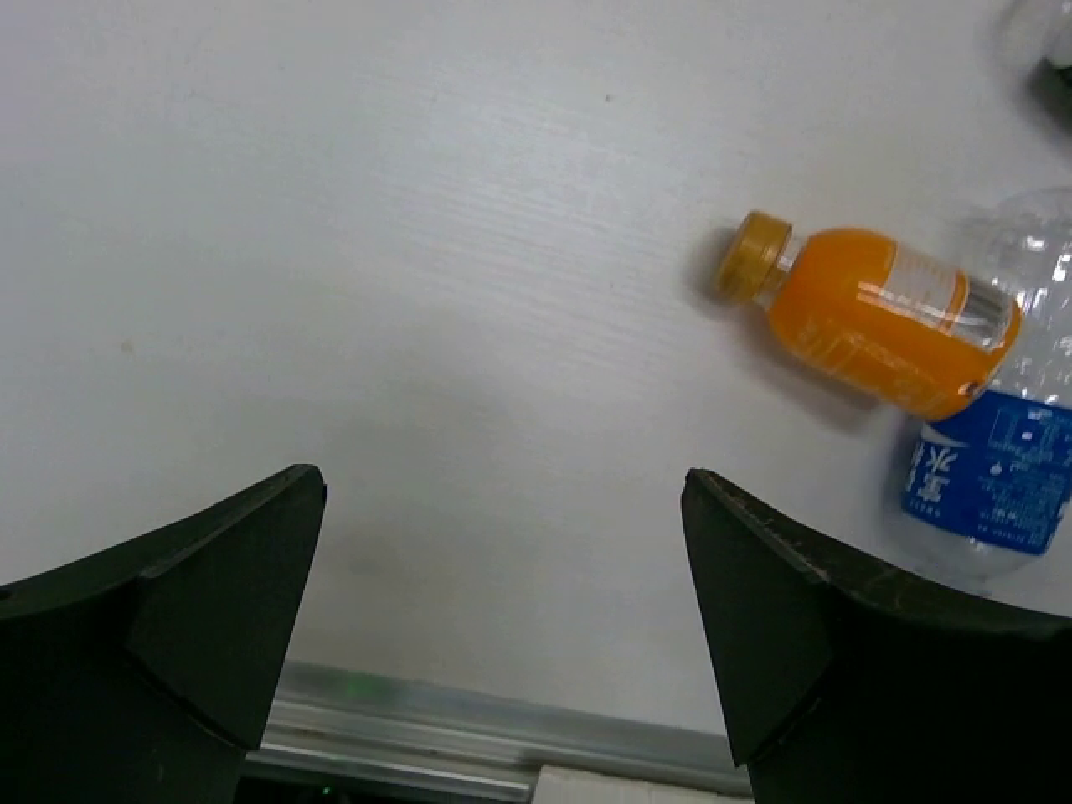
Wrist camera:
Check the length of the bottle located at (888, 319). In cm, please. around 11.7 cm
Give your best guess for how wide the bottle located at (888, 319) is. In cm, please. around 6.1 cm
